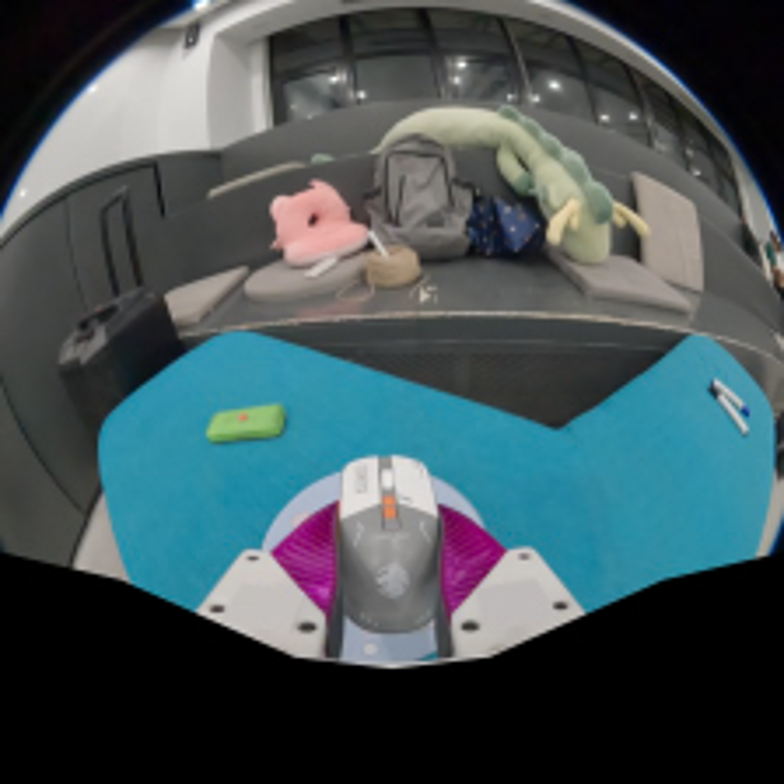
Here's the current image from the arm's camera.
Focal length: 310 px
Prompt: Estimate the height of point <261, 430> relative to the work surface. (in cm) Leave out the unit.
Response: 1.7

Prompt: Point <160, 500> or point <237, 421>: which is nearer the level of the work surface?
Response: point <160, 500>

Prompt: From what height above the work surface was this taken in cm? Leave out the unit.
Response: 25.8

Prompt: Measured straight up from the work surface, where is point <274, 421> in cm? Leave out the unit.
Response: 2.0

